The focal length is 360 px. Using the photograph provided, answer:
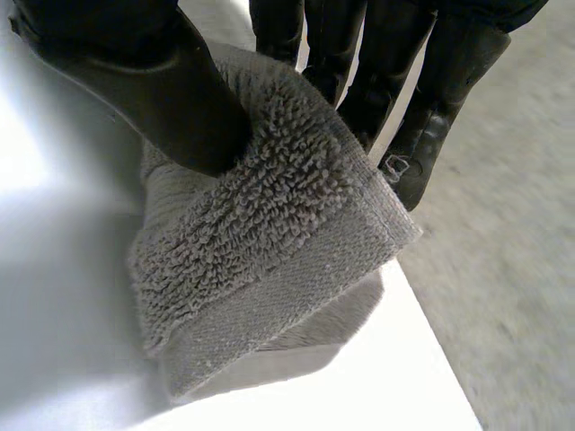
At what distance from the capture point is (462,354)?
2.024 ft

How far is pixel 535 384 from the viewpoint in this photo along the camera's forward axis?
22.18 inches

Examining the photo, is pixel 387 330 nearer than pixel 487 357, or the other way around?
pixel 387 330

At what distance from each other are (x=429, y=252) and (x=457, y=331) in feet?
0.477

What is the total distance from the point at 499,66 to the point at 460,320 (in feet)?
1.478

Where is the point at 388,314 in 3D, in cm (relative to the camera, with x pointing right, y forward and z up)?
(15.2, 51.4, -14.9)

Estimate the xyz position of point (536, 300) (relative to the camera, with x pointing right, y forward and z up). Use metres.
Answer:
(0.410, 0.569, -0.143)

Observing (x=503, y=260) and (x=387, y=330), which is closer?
(x=387, y=330)

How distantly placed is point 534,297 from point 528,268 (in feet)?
0.158

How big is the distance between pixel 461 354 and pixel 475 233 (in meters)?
0.215

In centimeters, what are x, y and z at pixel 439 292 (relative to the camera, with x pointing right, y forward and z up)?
(28.3, 64.1, -14.5)

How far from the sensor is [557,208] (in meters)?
0.562

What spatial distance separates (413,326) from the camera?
0.575 metres

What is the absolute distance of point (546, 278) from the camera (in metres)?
0.564

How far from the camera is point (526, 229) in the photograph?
1.907 ft

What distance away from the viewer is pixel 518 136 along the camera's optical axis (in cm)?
59.4

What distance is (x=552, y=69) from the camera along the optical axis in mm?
577

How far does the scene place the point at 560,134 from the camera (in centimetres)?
56.6

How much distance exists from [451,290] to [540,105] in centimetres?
34.5

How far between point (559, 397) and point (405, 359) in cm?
28.1
